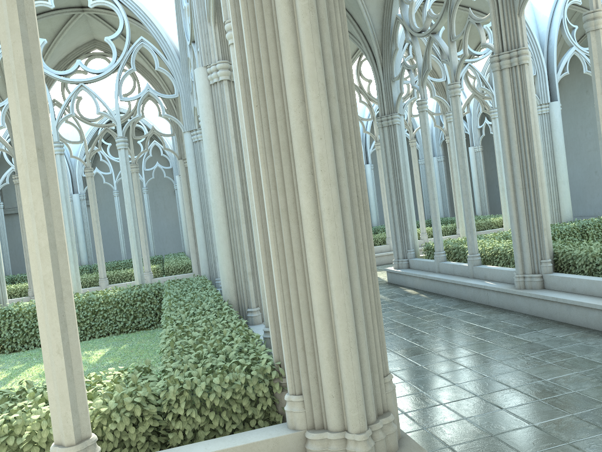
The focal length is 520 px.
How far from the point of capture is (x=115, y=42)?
49.2ft

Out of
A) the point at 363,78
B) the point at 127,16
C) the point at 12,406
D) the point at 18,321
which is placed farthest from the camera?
the point at 363,78

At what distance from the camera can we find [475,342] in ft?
22.5

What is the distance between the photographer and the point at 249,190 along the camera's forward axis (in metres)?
5.52

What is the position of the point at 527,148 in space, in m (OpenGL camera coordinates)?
(3.50, 1.19, -8.05)

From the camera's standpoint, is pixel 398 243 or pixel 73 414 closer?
pixel 73 414

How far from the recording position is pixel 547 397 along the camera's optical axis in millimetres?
4812

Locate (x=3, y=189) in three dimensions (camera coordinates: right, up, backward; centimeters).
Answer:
(-1476, 180, -2589)

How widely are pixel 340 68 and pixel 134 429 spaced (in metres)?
2.72

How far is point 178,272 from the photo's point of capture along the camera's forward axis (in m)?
16.4

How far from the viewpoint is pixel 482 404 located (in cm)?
485

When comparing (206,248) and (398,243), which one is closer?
(206,248)

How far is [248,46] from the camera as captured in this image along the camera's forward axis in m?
3.33

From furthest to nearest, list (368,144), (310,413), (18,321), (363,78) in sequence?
1. (368,144)
2. (363,78)
3. (18,321)
4. (310,413)

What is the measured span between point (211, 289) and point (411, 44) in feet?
22.4

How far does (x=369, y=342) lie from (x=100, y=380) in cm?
215

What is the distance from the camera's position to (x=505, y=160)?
27.0 ft

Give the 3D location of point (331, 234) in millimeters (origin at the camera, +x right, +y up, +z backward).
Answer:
(183, -52, -3152)

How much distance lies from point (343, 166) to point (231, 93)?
4068mm

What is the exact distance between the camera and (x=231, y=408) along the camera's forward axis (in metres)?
3.70

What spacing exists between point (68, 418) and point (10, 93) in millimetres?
1886

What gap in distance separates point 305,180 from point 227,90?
4.03 metres

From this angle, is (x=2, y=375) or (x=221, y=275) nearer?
(x=221, y=275)
